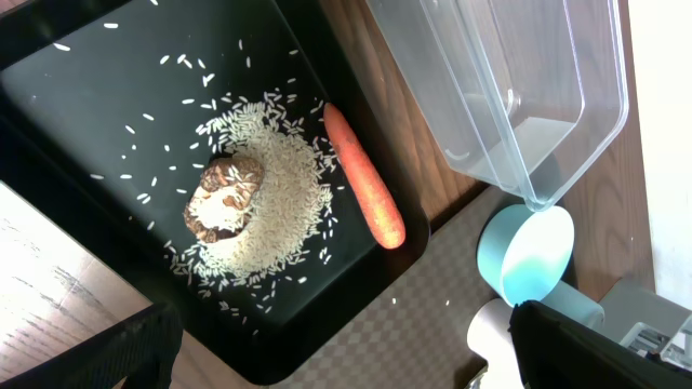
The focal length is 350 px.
the carrot depth from viewpoint (inches): 11.3
the carrot width (inches): 0.8
the black tray z-depth (inches): 7.8
3D distance between the black tray seen at (80, 92) and the carrot seen at (375, 201) (inches): 8.1
